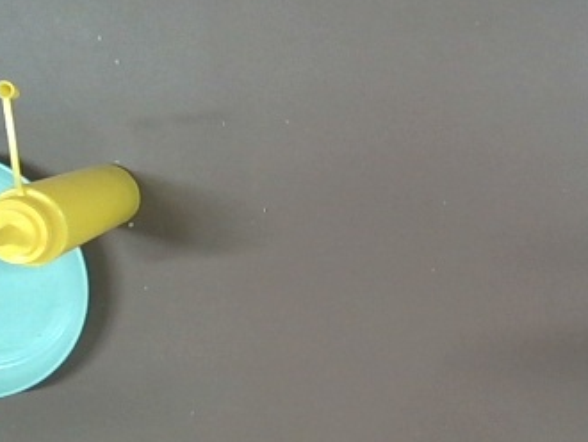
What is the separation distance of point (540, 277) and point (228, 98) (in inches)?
10.94

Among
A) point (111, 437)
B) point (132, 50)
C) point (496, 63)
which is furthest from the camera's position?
point (111, 437)

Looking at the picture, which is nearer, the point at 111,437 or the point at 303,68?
the point at 303,68

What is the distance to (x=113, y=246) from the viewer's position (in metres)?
0.569

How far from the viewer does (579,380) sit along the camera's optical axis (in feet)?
1.765

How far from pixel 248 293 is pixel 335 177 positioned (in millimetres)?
116

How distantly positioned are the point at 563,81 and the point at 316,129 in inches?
7.50

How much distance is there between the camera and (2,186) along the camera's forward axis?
0.562 m

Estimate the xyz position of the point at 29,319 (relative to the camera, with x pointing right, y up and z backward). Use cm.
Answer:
(-20.6, -8.0, -57.8)

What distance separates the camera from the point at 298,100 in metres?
0.533

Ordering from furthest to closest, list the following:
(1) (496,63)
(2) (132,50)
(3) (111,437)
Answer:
(3) (111,437) → (2) (132,50) → (1) (496,63)

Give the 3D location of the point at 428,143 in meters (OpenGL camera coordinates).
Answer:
(0.103, 0.059, -0.526)

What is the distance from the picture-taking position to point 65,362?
59.1 cm

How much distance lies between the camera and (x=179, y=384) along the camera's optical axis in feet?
1.911

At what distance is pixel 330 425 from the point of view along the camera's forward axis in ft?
1.875

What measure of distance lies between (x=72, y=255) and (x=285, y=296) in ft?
0.540

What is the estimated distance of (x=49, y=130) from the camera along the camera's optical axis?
1.847 feet

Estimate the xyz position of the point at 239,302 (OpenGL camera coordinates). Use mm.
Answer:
(-42, -66, -564)

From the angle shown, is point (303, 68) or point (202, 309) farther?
point (202, 309)

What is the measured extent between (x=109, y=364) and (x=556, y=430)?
378 mm

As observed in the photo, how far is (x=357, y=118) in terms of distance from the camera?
0.530 metres

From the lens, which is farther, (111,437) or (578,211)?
(111,437)

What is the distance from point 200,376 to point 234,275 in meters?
0.092
